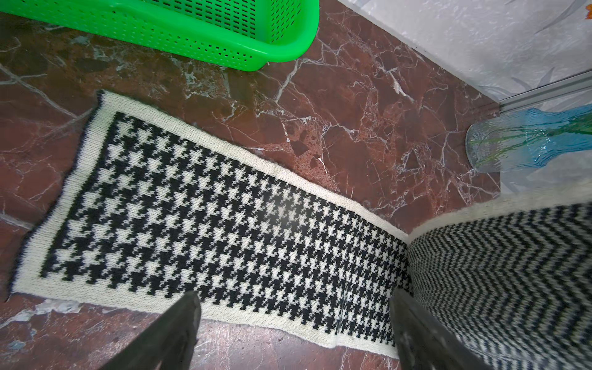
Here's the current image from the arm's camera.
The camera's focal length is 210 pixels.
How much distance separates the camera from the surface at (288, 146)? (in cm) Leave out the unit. 31.4
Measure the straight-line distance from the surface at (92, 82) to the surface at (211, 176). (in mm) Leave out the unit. 150
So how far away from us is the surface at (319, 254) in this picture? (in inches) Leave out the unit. 12.5
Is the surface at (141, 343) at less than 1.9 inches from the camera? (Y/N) N
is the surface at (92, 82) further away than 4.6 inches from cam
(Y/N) Y
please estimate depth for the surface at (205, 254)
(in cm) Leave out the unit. 25.2
